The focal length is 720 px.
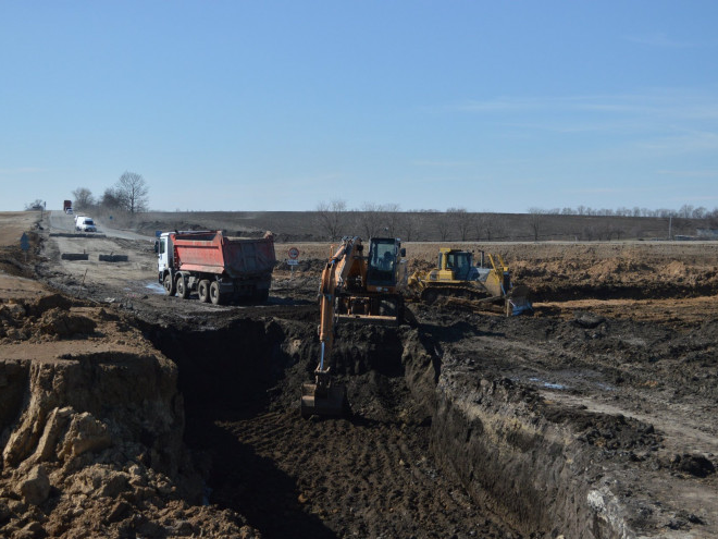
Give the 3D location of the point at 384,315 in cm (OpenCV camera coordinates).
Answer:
(66, 118, 1855)

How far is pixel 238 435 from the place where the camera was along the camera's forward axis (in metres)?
13.2

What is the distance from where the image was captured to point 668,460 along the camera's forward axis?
354 inches

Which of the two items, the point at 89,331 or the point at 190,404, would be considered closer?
the point at 89,331

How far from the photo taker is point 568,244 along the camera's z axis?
5466cm

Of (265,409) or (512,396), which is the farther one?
(265,409)

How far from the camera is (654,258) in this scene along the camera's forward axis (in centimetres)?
4424

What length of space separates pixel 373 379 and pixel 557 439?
6.58 m

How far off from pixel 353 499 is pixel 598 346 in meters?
9.50

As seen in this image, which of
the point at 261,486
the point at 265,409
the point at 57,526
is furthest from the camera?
the point at 265,409

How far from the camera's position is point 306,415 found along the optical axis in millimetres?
13862

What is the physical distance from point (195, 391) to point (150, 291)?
13328mm

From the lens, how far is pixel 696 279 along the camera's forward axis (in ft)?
107

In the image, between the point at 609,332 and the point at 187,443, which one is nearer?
the point at 187,443

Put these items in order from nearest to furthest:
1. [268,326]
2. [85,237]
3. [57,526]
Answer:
[57,526] < [268,326] < [85,237]

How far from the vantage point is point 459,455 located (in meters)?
11.9

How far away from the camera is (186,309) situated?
2259 cm

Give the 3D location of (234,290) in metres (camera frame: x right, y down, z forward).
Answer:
(-4.06, 0.67, 23.36)

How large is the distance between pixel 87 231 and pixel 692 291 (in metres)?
52.8

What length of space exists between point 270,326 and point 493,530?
9.99m

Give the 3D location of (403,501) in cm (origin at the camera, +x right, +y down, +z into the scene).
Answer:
(63, 331, 1030)

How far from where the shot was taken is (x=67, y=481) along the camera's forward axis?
715 cm

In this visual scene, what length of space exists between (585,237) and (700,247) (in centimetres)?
2366
